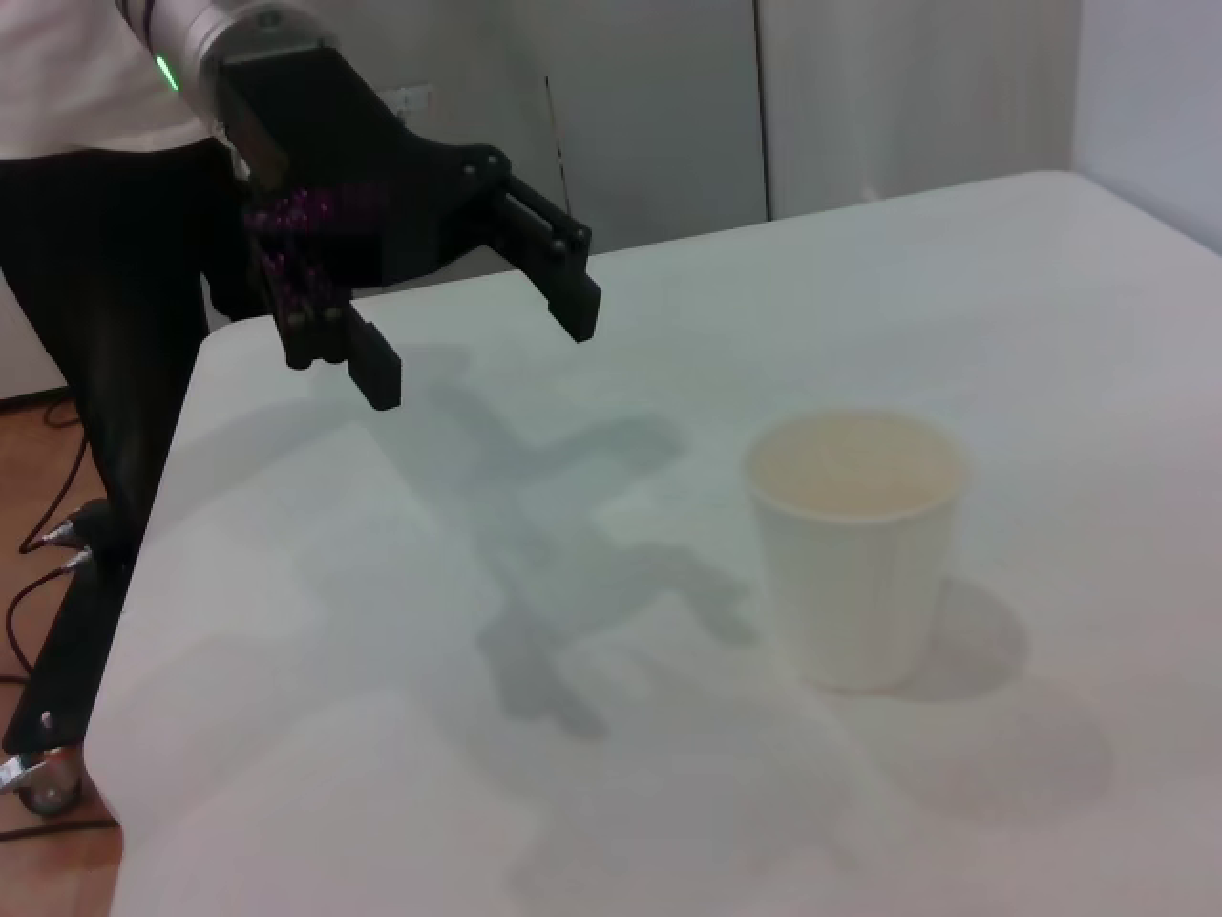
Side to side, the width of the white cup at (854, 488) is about six centimetres.
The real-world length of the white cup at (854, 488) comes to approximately ten centimetres.
